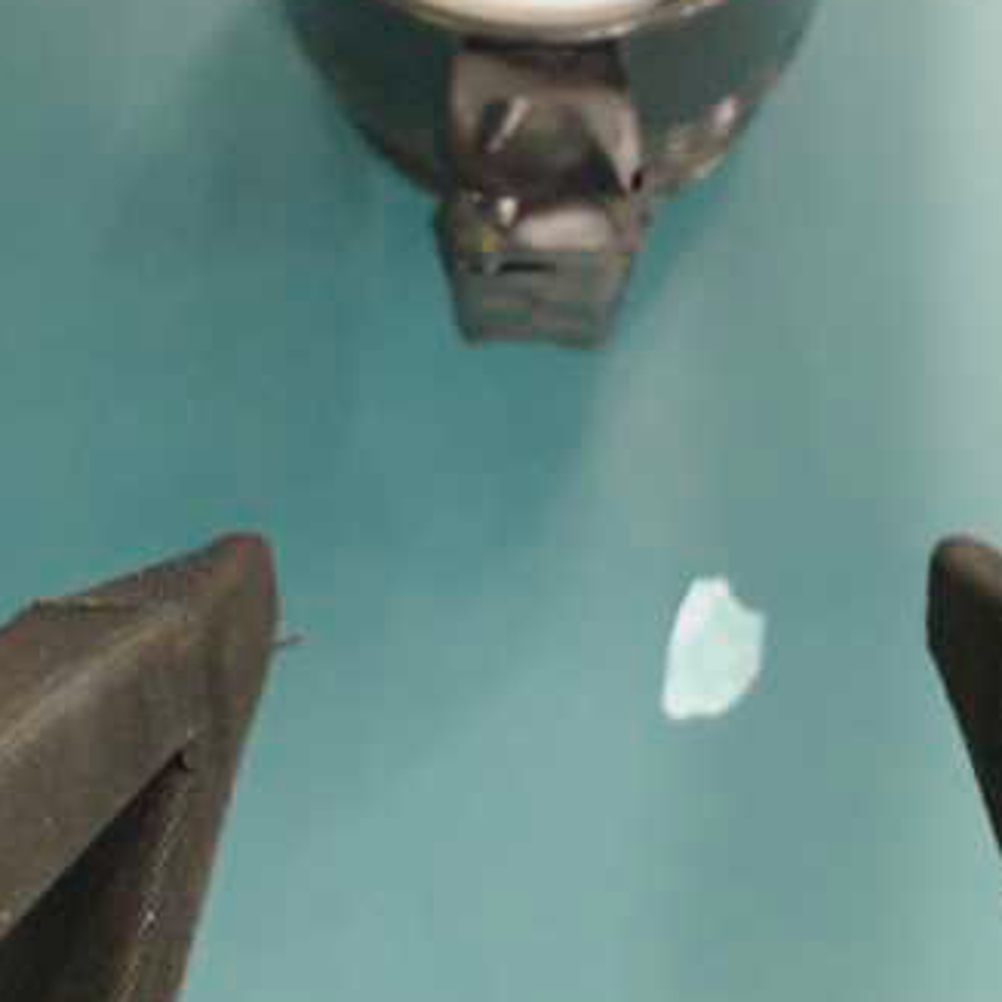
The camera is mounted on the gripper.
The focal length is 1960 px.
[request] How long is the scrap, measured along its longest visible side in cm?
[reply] 1.9
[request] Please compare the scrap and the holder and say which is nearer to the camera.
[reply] holder
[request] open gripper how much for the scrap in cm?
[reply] 1.3
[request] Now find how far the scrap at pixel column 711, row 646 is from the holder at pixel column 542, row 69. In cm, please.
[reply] 8.5
